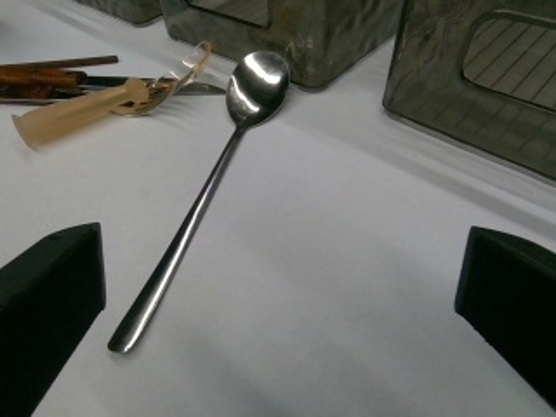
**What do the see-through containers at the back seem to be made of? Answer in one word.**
Plastic

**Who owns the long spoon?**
The photo can't show who owns the spoon.

**distance from the point at [16, 308] to the shiny metal spoon @ [209, 190] in inches?**
5.1 in

**The shiny metal spoon @ [209, 190] — depth in inches?**
Approximately 7.2 in.

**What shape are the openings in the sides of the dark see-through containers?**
Rectangular with rounded corners

